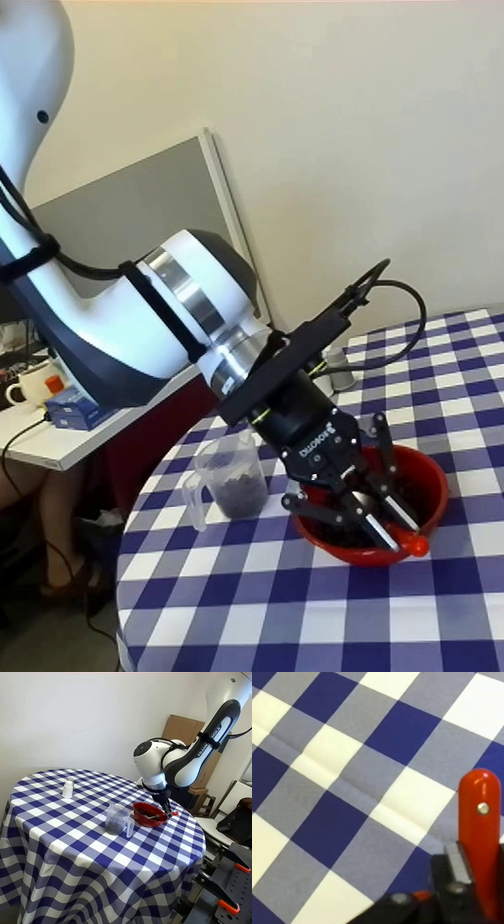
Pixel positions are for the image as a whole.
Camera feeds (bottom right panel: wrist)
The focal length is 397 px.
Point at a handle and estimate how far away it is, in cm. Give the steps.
Pixel: (480, 799)
Edges: (461, 844), (498, 844)
Apparent size = 498 - 461 = 37 px
Real size: about 1.5 cm
Distance from the camera = focal length * real size / apparent size = 397 * 1.5 / 37 = 16.1 cm
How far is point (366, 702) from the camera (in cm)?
30.5
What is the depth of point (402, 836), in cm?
25.2
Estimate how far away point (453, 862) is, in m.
0.151
